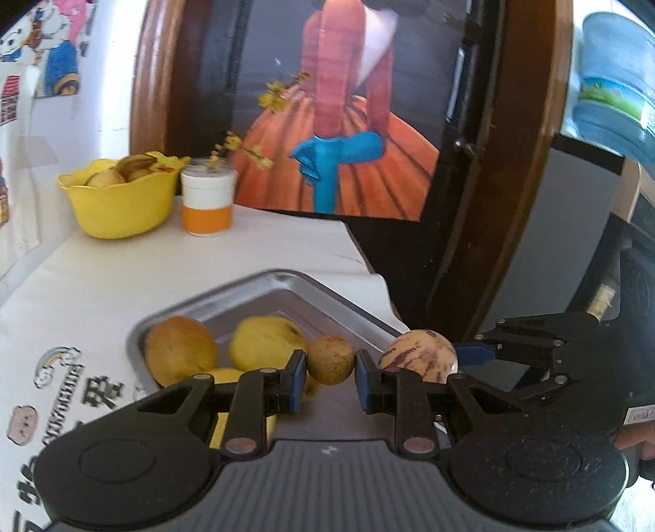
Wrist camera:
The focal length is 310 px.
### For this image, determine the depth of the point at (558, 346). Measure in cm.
15.7

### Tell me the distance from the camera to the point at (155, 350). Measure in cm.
17.6

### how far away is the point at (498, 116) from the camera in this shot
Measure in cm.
68.8

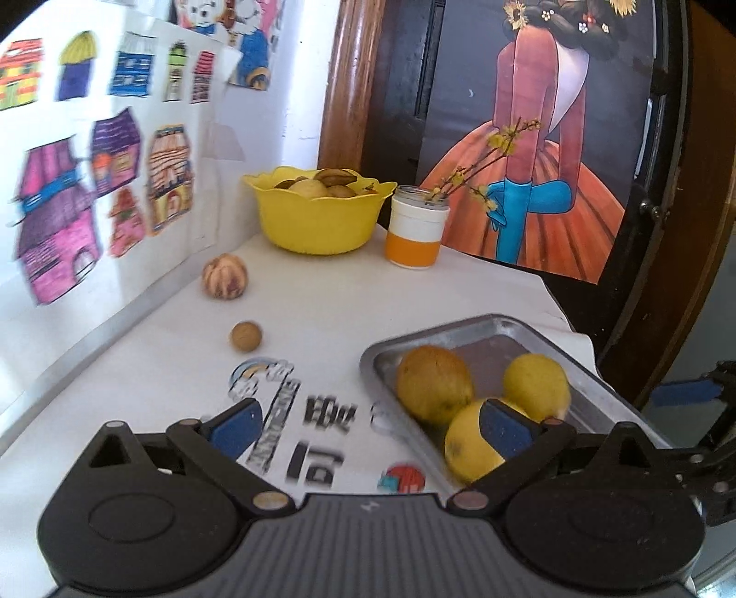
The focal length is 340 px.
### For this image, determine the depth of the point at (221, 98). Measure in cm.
30.9

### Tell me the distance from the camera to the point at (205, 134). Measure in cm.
30.3

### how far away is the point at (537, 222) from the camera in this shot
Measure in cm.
75.9

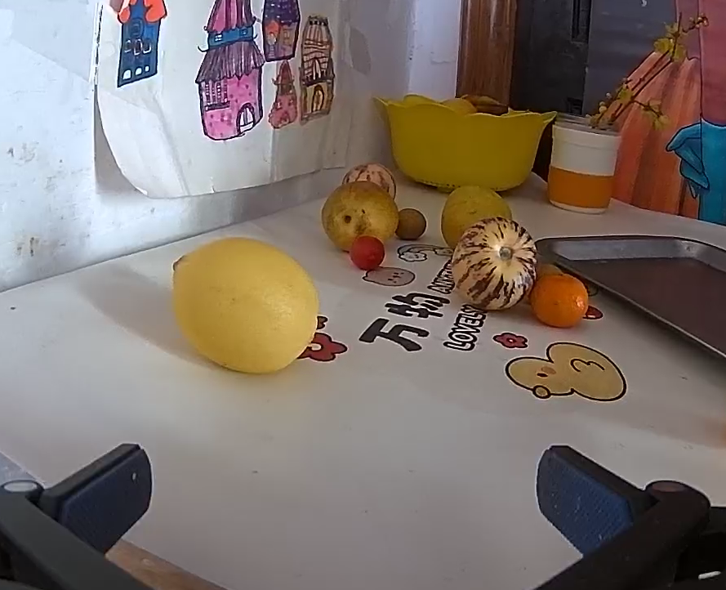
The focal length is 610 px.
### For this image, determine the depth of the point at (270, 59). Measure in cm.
44.3

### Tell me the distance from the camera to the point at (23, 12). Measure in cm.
23.8

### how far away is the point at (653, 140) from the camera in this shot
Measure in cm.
91.2

